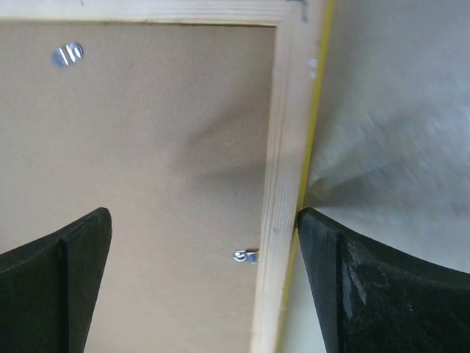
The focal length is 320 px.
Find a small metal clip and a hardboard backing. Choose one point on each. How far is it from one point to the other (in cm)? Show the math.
Small metal clip: pixel (244, 255), depth ~ 18.4 cm
Hardboard backing: pixel (127, 132), depth ~ 17.9 cm
Gap in the image plane ~ 9.6 cm
Depth gap = 18.4 - 17.9 = 0.5 cm
Straight-line distance = sqrt(gap in the image plane**2 + depth gap**2) = sqrt(9.6**2 + 0.5**2) = 9.6 cm
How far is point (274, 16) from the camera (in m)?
0.120
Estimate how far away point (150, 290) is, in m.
0.242
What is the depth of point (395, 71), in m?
0.114
